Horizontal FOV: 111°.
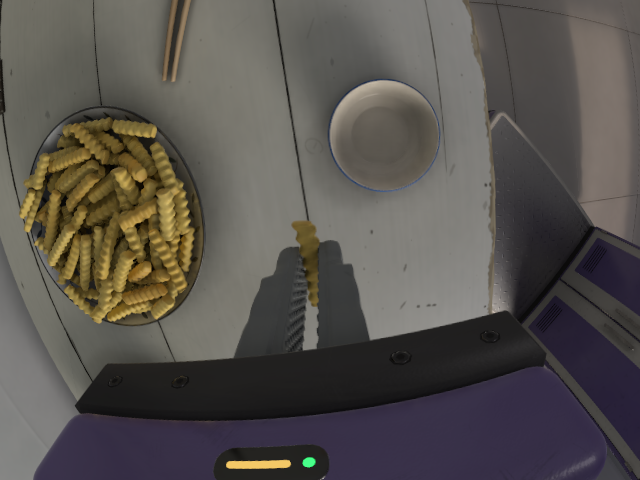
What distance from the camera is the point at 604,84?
3.072 ft

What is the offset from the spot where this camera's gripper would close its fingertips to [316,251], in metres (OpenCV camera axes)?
(0.002, -0.007, -0.010)

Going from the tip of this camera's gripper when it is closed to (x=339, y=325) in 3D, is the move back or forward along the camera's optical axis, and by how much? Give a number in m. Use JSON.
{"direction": "back", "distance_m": 0.086}

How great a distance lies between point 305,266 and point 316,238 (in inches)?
0.64

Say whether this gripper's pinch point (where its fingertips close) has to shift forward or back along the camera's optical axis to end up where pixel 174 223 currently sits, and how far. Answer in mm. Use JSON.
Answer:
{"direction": "forward", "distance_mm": 58}

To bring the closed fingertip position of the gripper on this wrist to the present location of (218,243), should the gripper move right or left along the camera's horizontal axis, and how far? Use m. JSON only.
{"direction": "left", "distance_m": 0.086}

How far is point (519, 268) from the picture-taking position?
985mm

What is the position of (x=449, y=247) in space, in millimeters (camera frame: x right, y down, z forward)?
(119, 7, 288)

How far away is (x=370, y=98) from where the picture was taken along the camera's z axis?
237 mm

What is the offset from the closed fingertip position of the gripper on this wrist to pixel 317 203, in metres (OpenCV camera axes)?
(0.002, -0.044, 0.090)

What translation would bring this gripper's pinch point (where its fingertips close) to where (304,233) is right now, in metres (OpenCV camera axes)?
(-0.004, -0.017, -0.014)

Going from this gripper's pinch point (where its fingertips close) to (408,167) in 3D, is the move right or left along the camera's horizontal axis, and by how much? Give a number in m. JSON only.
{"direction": "right", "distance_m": 0.074}

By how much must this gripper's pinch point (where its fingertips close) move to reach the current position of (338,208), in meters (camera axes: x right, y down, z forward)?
(0.020, -0.040, 0.091)

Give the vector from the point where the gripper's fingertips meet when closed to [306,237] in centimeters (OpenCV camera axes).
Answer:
(-0.3, -1.5, -1.3)

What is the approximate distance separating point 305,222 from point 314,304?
47 millimetres

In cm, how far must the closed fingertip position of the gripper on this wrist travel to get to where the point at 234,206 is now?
12.1

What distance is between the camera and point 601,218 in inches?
44.31

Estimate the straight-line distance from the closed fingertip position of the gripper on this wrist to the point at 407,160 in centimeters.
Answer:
12.6

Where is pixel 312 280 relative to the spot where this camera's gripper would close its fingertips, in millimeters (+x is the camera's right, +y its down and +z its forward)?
(0, 9, -5)
